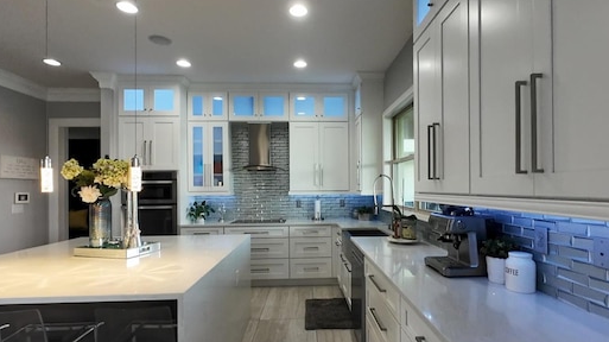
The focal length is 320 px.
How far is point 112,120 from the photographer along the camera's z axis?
14.3ft

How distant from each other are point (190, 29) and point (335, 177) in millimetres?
2545

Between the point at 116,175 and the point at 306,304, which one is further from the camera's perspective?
the point at 306,304

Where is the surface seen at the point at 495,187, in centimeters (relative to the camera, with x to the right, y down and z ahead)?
(72, 6, 117)

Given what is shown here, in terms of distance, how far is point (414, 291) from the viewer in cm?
140

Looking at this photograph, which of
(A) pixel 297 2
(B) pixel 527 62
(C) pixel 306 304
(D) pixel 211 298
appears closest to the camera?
(B) pixel 527 62

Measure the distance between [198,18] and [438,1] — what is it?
2058 mm

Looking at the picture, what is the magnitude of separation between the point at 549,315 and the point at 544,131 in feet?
2.26

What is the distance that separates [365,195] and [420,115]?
2.63m

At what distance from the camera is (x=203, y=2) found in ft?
8.68

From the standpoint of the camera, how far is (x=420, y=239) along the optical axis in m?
2.67

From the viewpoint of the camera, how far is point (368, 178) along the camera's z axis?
416 cm

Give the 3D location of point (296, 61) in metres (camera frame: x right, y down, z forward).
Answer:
(-0.09, -1.27, 3.80)

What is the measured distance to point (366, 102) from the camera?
421 centimetres

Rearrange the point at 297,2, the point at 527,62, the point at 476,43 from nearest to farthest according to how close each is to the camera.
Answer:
the point at 527,62, the point at 476,43, the point at 297,2

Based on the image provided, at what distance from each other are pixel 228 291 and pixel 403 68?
9.08 feet

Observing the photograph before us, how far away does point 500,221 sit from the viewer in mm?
1728

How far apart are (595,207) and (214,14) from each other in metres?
2.91

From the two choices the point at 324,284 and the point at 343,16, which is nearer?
the point at 343,16

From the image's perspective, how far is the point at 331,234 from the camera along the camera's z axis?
14.3 ft

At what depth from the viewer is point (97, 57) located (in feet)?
12.3

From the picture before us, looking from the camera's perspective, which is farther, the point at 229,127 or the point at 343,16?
the point at 229,127

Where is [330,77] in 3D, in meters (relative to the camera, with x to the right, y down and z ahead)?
(0.36, -1.25, 4.38)
